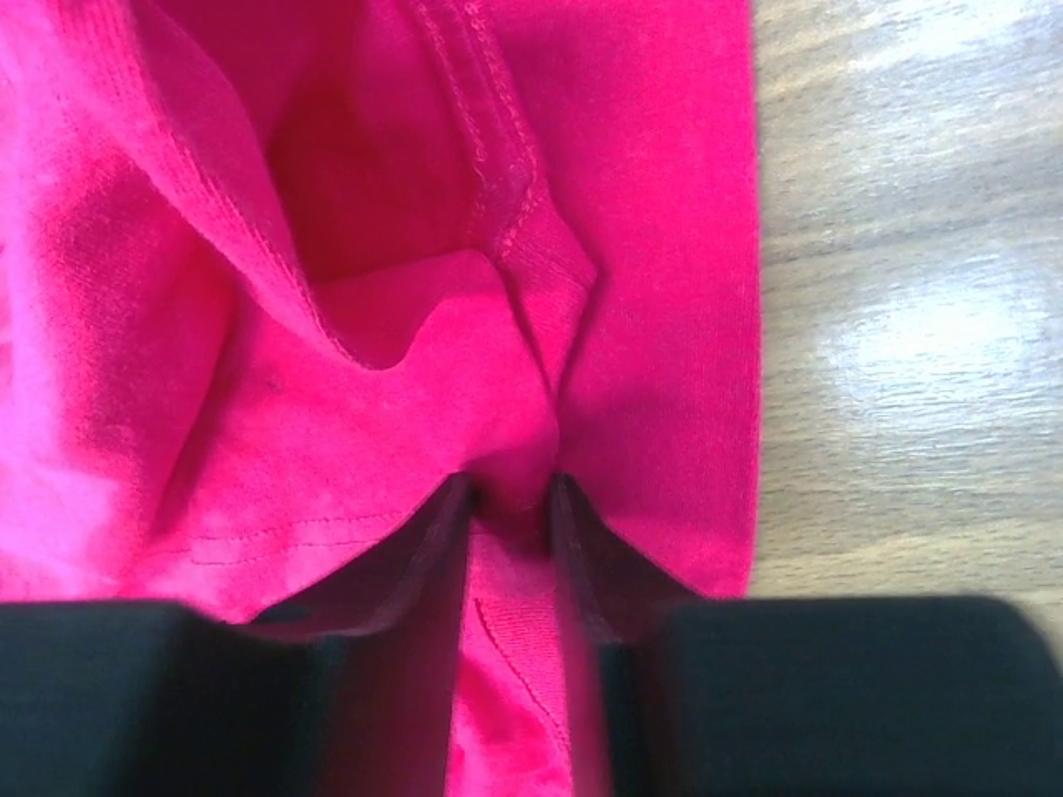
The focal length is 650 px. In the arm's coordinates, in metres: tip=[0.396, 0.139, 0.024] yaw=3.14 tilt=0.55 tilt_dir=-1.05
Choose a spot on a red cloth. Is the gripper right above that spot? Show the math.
Red cloth: at (341, 253)
Spot straight below the gripper: (509, 488)
Offset right in the image ≈ -0.033 m
Offset up in the image ≈ 0.053 m
Image right, in the arm's axes = (cos(yaw), sin(yaw)) = (cos(3.14), sin(3.14)) = (-1.000, 0.002)
Image up, in the arm's axes = (-sin(yaw), cos(yaw)) = (-0.002, -1.000)
Move = offset right × image right + offset up × image up = -0.033 × (-1.000, 0.002) + 0.053 × (-0.002, -1.000) = (0.033, -0.053) m
Target = tip + move = (0.396, 0.139) + (0.033, -0.053) = (0.429, 0.086) m
Length of the move = √(0.033² + (-0.053)²) = 0.062 m
Lined up (within 0.02 m)? 0.062 ≥ 0.02, so no
